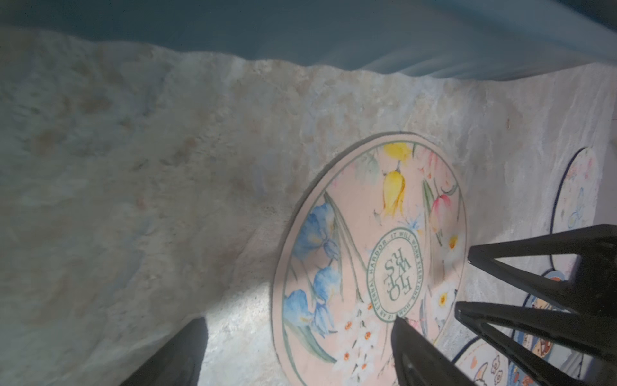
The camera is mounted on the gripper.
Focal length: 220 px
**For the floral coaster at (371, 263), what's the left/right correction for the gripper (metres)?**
Right: 0.044 metres.

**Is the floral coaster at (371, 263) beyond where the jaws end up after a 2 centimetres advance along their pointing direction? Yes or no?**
Yes.

